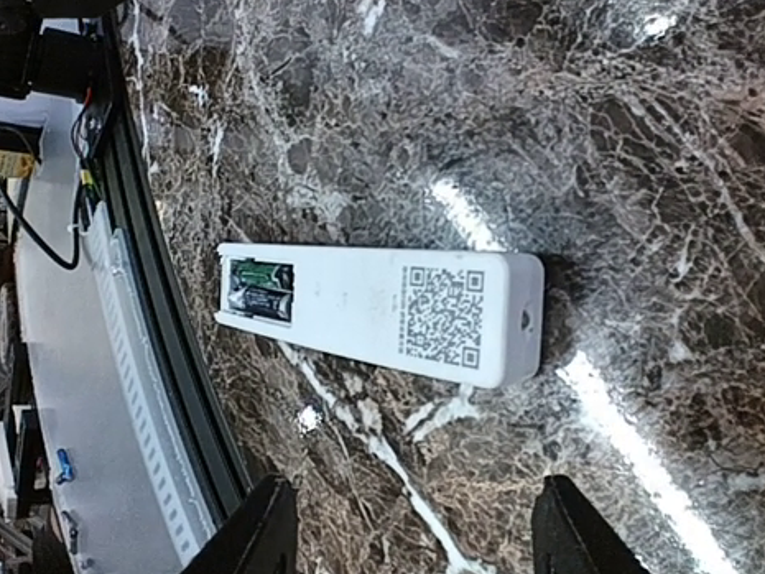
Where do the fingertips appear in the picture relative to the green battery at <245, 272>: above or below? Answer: Below
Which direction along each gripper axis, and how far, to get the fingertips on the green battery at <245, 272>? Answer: Left: 6.9 cm, down: 2.8 cm and forward: 12.7 cm
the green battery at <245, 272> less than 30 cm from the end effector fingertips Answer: Yes
